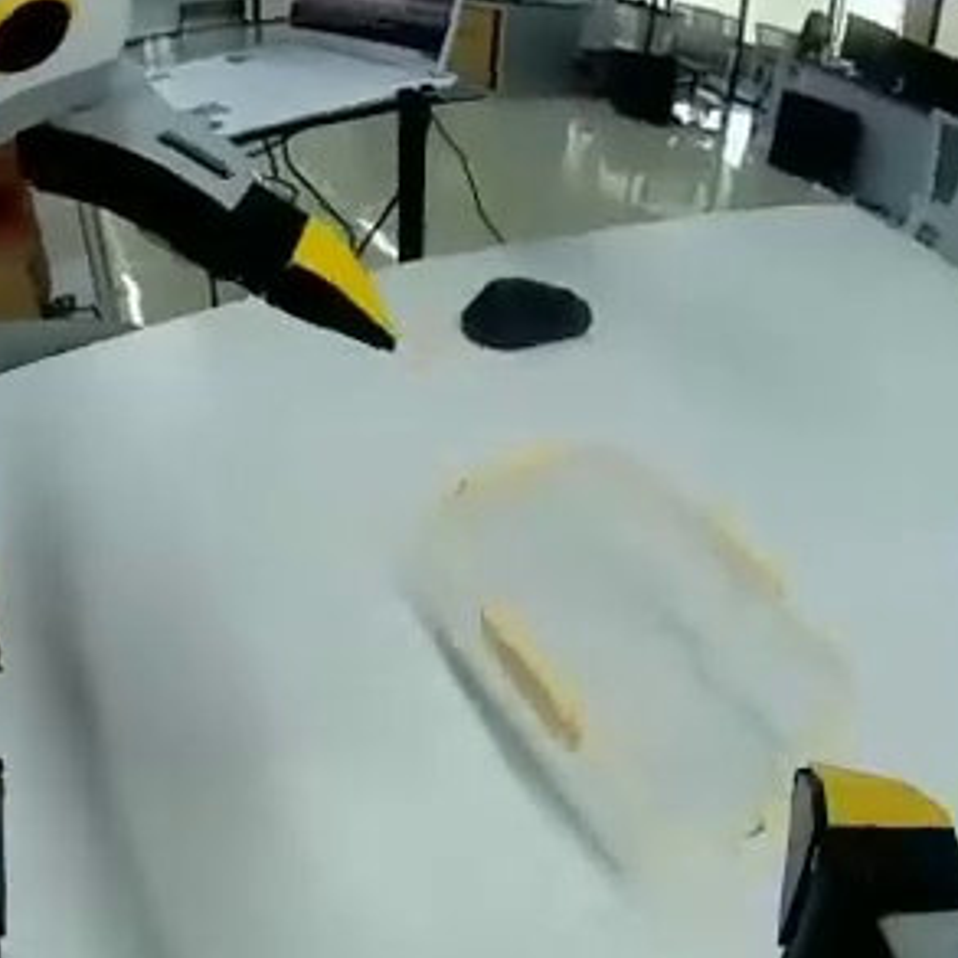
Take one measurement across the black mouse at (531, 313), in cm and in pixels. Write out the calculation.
Physical span ≈ 9.9 cm
Edges: (462, 313), (590, 313)
Span in the image = 590 - 462 = 128 px
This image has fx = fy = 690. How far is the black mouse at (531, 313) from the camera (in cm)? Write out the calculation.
Depth = focal length * physical span / span in the image = 690 * 9.9 / 128 = 53.4 cm
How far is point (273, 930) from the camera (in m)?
0.205
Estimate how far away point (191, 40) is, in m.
4.376
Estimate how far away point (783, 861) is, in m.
0.210
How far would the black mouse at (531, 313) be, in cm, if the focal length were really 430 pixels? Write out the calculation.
Depth = focal length * physical span / span in the image = 430 * 9.9 / 128 = 33.3 cm
